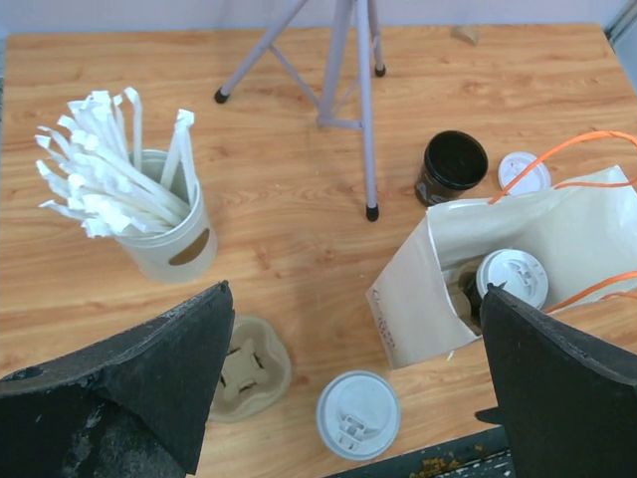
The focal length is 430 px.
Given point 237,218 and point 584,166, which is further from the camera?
point 584,166

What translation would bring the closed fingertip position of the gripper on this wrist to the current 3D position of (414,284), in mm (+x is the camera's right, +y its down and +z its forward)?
(78, 24, 255)

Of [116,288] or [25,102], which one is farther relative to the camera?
[25,102]

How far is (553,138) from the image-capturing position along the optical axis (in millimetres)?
739

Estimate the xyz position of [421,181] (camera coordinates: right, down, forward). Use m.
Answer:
(0.151, -0.083, 0.615)

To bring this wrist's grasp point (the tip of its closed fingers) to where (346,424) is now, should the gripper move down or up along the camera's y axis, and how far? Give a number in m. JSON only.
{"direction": "down", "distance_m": 0.173}

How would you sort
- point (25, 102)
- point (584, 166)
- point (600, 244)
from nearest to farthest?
point (600, 244)
point (25, 102)
point (584, 166)

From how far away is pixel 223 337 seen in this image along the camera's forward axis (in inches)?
5.55

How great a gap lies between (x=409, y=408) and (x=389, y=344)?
93mm

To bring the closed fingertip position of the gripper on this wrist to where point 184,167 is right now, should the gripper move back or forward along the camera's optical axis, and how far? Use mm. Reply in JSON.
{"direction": "forward", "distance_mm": 290}

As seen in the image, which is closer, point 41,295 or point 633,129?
point 41,295

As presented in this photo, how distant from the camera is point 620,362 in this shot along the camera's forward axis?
0.079 meters

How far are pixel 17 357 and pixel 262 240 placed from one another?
0.315 m

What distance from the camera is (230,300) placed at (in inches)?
5.83

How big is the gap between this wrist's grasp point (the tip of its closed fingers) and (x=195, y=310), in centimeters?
5.5

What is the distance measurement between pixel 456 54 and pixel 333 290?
519 millimetres

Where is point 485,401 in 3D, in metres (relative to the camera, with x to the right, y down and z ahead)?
(0.225, 0.220, 0.558)

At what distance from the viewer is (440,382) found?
56.2 centimetres

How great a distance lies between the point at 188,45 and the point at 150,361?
29.24 inches

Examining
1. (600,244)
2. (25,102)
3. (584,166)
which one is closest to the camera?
(600,244)

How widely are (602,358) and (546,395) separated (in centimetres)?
1.7

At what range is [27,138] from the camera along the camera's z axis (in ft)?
2.091

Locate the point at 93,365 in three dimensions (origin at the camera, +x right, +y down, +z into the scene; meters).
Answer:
(-0.041, 0.023, 0.083)

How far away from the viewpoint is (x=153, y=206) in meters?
0.428

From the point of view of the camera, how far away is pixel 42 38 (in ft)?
2.303

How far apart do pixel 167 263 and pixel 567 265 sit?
461mm

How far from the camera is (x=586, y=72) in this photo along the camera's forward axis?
0.813 meters
